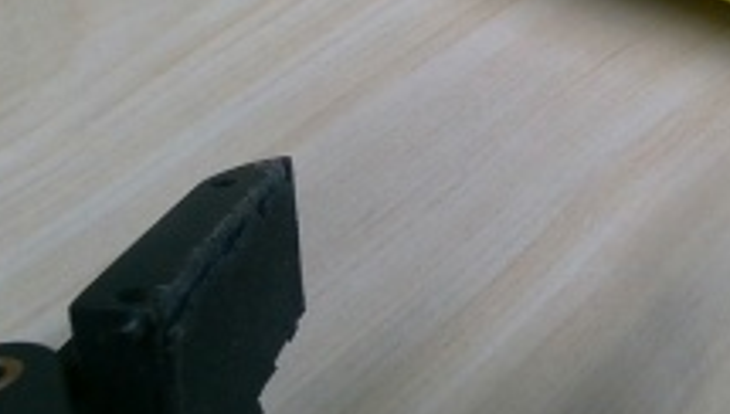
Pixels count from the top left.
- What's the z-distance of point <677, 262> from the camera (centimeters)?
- Close to 13.6 centimeters.
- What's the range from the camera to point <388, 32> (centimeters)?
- The camera is 16.2 centimeters from point <388, 32>.
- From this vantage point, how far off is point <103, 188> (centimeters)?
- I'd say 14.6 centimeters.
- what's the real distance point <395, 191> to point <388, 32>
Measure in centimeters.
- roughly 4.0 centimeters
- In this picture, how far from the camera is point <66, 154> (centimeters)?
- Its depth is about 14.9 centimeters.
